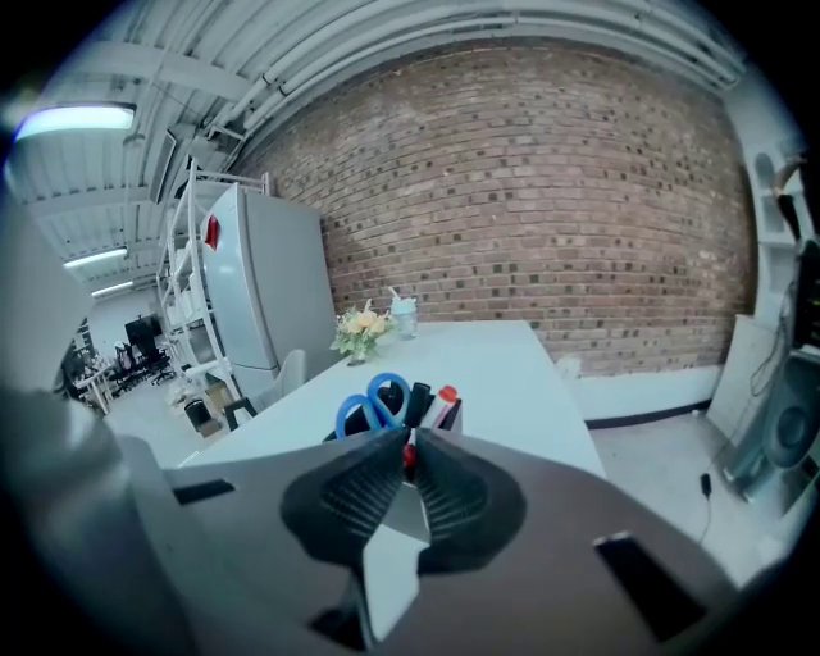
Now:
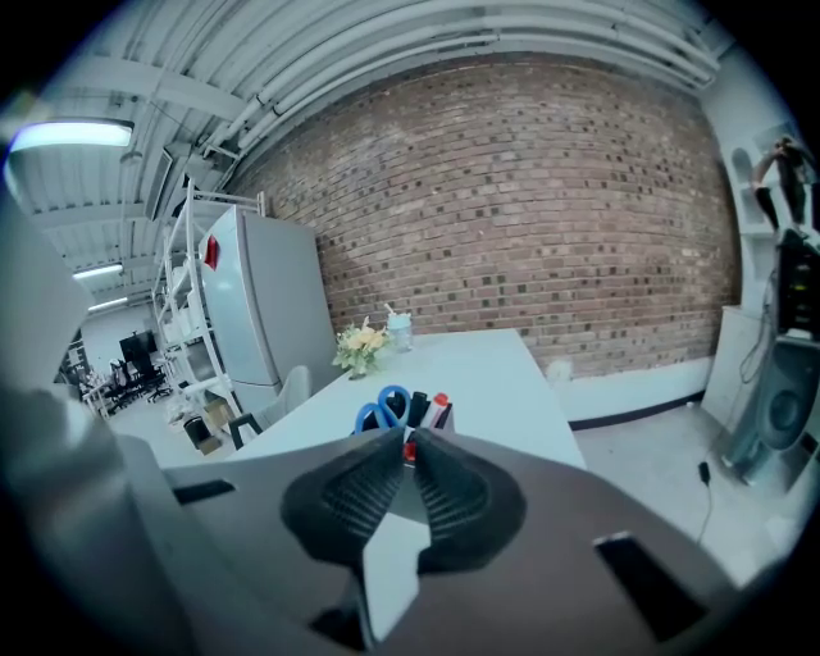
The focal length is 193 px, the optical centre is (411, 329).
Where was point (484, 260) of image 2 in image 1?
[496, 247]
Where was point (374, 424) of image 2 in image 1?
[364, 422]
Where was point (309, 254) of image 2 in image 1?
[313, 236]
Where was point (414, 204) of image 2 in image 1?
[424, 185]
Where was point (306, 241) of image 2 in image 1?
[310, 222]
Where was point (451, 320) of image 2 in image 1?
[458, 309]
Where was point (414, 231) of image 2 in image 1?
[423, 213]
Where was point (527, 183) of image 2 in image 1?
[543, 169]
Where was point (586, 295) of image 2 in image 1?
[600, 290]
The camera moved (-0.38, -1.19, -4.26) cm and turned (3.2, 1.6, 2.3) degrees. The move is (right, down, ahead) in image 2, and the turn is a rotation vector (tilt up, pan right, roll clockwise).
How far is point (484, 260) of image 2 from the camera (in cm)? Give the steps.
Match in image 1: (496, 247)
Lens distortion: small
Corrected for the turn = (496, 247) rotated by (-3.2, -1.6, -2.3) degrees = (485, 257)
Shift in y = 257 − 260 = -3 px, too small to triangulate
Depth by eye ≈ 93.8 cm
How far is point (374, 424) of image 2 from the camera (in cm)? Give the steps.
Match in image 1: (364, 422)
Lens distortion: small
Corrected for the turn = (364, 422) rotated by (-3.2, -1.6, -2.3) degrees = (361, 438)
Shift in y = 438 − 424 = 14 px
Pixels from centre = 438 − 329 = 109 px
Depth = (focal length × move down − pixels from centre × move ahead) ÷ shift = (193 × (-1.19) − 109 × (-4.26)) ÷ 14 = (-229.67 − (-464.34)) ÷ 14 = 234.67 ÷ 14 = 16.8 cm
